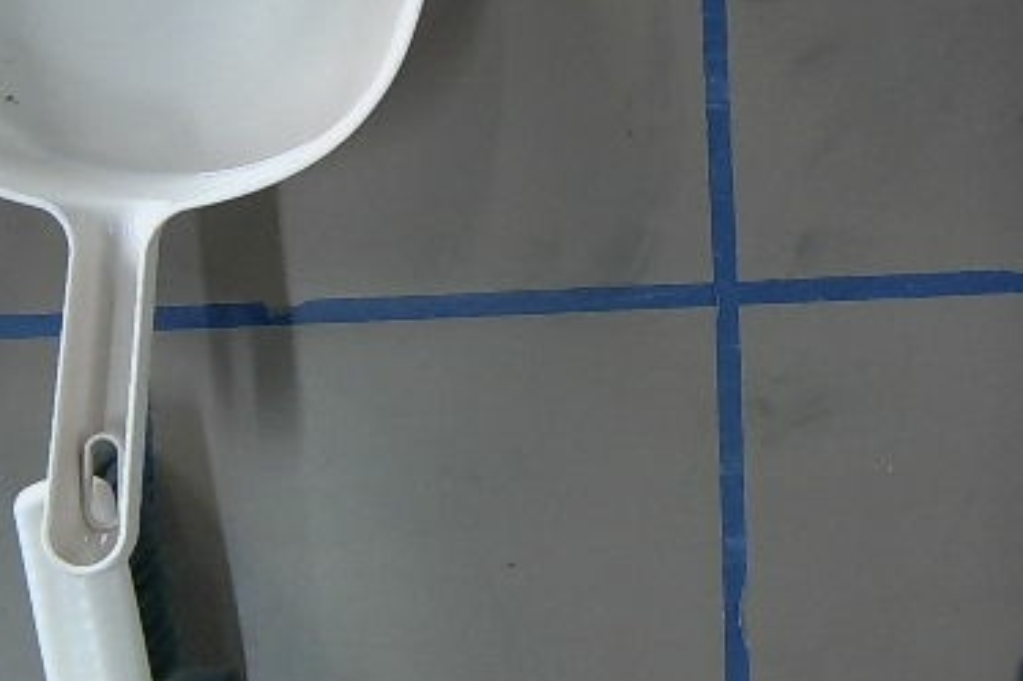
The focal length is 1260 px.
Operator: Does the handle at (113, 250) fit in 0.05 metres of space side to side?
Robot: yes
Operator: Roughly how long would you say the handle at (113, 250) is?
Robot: 0.125 metres
